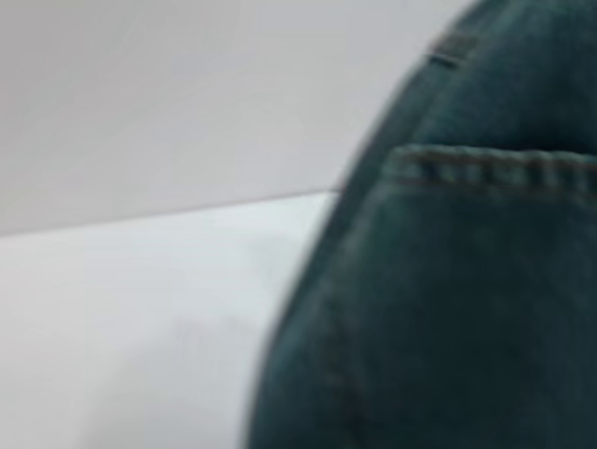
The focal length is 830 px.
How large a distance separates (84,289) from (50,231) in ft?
0.152

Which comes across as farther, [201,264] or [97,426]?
[201,264]

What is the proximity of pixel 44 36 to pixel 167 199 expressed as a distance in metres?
0.149

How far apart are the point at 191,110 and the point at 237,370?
0.151m

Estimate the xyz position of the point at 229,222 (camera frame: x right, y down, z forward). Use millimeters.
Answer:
(-45, -1, 537)

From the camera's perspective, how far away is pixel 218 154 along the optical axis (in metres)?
0.503

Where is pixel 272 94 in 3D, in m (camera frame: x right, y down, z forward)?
(-0.016, -0.080, 0.511)

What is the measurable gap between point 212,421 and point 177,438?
0.86 inches

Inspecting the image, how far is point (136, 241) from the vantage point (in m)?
0.467

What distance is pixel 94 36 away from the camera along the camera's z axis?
382 mm

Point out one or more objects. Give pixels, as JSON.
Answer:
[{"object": "pocket", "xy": [550, 331]}]

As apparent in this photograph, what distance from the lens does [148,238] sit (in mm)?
474

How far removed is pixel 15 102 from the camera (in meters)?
0.370

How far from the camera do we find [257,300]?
46.3 cm

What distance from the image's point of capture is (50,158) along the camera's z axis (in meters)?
0.404

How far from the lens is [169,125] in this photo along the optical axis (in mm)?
455

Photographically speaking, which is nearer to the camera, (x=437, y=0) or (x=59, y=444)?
(x=59, y=444)

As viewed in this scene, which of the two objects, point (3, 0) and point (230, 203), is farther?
point (230, 203)
